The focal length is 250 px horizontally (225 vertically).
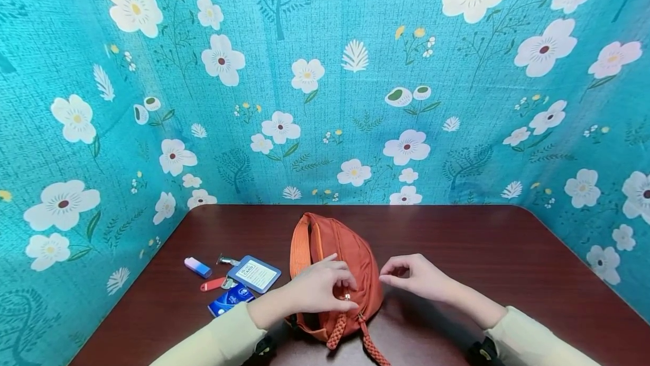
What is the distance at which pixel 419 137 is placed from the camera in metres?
0.636

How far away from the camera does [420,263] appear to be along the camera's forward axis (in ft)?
1.365

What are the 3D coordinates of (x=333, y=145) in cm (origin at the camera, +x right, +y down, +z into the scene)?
(2.2, -10.5, 63.5)

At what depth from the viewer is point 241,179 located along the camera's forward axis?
2.353 feet

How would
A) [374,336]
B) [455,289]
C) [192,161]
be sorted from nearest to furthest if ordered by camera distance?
[455,289], [374,336], [192,161]

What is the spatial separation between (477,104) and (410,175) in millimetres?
245

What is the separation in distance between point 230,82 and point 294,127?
172mm

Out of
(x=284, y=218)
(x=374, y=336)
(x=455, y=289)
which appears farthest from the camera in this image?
(x=284, y=218)

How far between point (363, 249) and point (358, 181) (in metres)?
0.251

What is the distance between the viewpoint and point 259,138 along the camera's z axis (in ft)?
2.028

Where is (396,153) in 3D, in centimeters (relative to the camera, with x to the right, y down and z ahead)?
(19.1, -8.7, 67.0)

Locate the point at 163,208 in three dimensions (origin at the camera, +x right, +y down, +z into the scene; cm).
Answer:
(-39.0, 6.8, 59.5)

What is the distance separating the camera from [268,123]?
592 millimetres

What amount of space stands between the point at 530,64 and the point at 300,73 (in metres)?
0.454

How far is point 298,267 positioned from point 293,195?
25.3 centimetres

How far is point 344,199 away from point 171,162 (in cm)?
49.7

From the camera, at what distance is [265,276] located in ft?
1.807

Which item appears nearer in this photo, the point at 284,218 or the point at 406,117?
the point at 406,117

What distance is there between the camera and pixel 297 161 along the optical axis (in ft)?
2.171

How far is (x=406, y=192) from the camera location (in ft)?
2.430

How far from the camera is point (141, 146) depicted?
516 mm

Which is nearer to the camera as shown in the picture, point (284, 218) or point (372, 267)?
point (372, 267)
